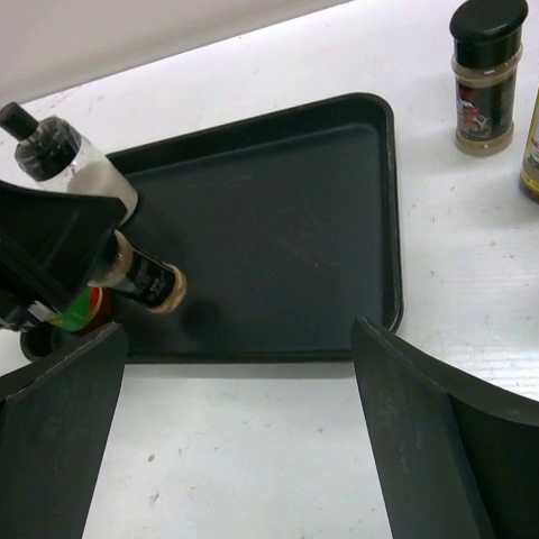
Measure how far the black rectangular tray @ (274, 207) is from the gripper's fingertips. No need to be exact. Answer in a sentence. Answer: Measured from the fingertips, the black rectangular tray @ (274, 207) is 25 centimeters away.
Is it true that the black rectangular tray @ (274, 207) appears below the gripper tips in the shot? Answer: No.
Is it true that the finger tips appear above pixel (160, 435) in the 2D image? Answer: Yes.
